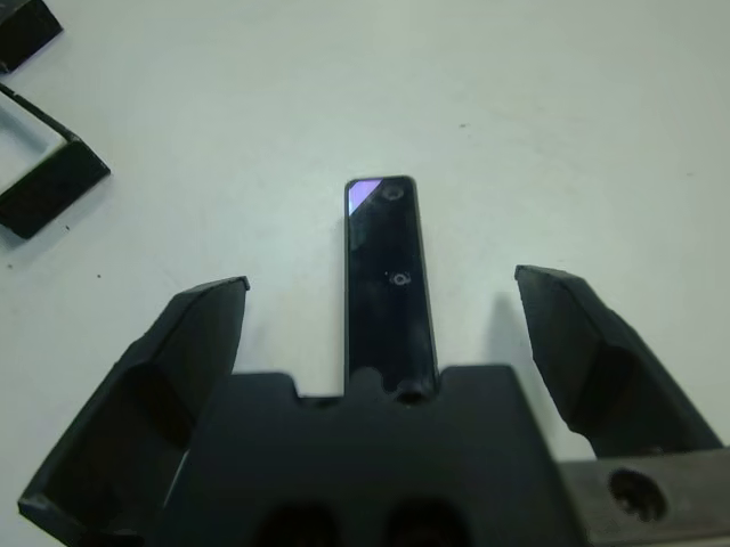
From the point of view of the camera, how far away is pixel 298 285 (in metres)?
0.133

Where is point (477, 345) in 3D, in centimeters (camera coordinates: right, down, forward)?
(3.5, 1.9, 11.8)

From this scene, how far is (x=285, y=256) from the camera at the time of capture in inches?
5.45

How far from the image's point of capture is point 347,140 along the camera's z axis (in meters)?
0.164

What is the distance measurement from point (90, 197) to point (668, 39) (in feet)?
1.046

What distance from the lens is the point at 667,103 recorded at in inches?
6.41

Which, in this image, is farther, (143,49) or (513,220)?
(143,49)

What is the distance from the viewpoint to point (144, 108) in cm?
18.4

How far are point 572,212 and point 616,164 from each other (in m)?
0.036

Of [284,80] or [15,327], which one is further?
[284,80]

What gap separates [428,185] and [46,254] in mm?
170

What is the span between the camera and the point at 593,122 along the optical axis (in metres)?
0.159

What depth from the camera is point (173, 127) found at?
0.577 feet

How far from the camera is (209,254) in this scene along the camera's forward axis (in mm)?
141

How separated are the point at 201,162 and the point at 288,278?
8.2 cm

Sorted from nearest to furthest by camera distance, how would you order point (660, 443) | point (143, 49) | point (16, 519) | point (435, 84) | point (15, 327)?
1. point (660, 443)
2. point (16, 519)
3. point (15, 327)
4. point (435, 84)
5. point (143, 49)

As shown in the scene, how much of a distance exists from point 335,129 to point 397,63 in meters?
0.059

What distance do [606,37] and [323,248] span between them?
0.204 m

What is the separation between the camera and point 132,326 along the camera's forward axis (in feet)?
0.424

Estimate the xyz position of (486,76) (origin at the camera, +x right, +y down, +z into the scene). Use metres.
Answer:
(0.058, -0.113, 0.177)

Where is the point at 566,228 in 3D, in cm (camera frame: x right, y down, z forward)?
(7.6, -2.6, 13.6)

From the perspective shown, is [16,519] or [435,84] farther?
[435,84]

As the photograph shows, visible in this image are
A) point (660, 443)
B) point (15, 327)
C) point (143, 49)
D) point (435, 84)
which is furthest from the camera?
point (143, 49)
